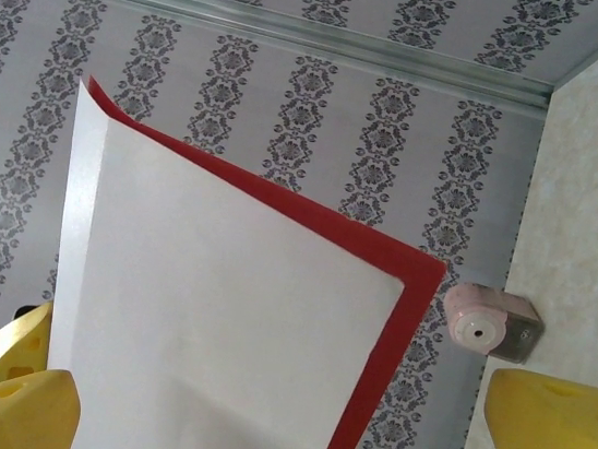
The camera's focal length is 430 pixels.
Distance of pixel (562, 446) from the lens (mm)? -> Maybe 72 millimetres.
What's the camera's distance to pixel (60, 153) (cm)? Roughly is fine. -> The depth is 68 centimetres.
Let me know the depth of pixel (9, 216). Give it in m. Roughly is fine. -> Depth: 0.67 metres.
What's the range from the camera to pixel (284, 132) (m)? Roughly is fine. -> Its depth is about 0.68 metres.
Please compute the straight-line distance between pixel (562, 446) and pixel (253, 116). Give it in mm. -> I'd say 661 millimetres.
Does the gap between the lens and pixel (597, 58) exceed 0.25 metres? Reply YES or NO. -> YES
